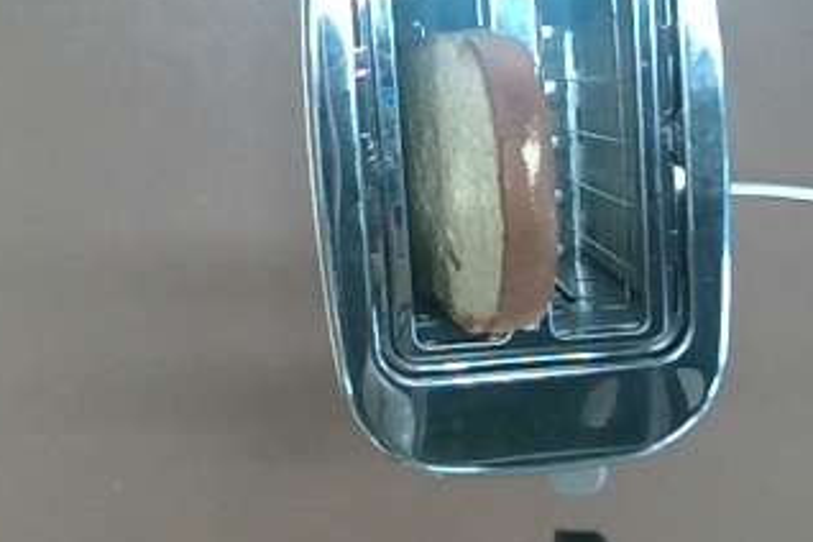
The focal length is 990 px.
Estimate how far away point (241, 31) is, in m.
0.545
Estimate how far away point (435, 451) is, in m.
0.378
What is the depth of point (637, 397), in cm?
37.6
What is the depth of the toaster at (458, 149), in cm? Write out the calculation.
Real size ≈ 15.5 cm
Opposite edges: (309, 158), (728, 135)
Size in pixels = √((728 - 309)² + (158 - 135)²) = 420 px
Depth = focal length · real size / size in pixels = 990 · 15.5 / 420 = 36.5 cm
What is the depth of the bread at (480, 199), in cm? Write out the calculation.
Real size ≈ 10.3 cm
Opposite edges: (468, 29), (490, 335)
Size in pixels = √((490 - 468)² + (335 - 29)²) = 307 px
Depth = focal length · real size / size in pixels = 990 · 10.3 / 307 = 33.2 cm
